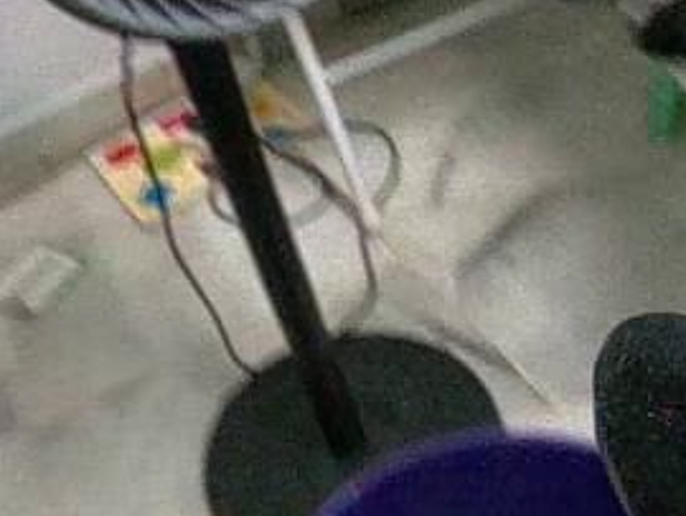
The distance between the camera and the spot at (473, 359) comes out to 106 cm.
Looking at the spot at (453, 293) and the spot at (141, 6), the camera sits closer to the spot at (141, 6).
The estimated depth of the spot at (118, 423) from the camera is 107 cm.
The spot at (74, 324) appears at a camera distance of 119 cm.
